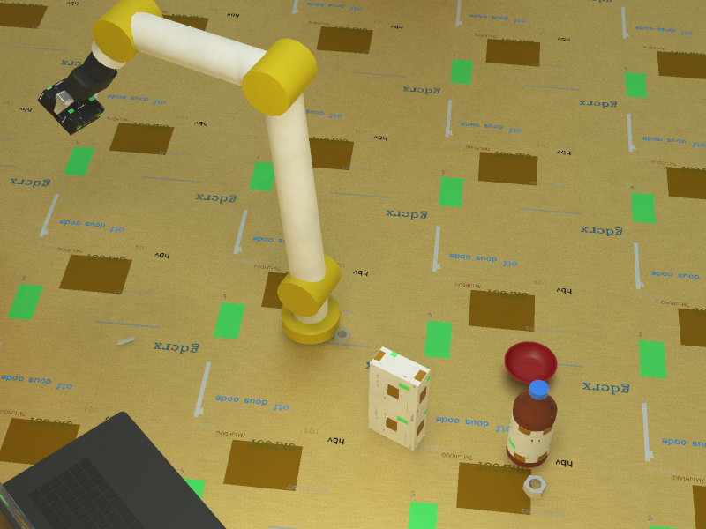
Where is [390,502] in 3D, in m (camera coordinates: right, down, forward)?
(0.061, 0.387, 2.005)

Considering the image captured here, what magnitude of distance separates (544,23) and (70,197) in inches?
45.75

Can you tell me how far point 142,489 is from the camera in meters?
2.006

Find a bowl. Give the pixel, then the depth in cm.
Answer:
(530, 362), 219.4 cm

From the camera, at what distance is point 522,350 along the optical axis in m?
2.202

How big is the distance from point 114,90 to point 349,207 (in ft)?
2.048

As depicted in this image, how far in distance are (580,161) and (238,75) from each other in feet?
3.083

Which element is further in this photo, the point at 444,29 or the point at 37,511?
the point at 444,29

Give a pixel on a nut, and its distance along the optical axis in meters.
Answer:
(536, 481), 2.024 meters

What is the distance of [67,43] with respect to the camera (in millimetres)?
2804

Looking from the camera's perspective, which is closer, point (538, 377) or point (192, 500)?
point (192, 500)

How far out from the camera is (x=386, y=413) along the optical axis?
6.701ft

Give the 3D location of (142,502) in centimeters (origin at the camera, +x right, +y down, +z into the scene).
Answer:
(-33.8, 38.4, 198.9)

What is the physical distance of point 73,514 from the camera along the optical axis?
6.479 ft

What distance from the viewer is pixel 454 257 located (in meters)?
2.369

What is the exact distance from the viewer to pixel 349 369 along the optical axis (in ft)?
7.173

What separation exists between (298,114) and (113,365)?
0.615 metres

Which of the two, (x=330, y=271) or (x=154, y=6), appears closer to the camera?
(x=154, y=6)

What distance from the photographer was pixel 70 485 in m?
2.010
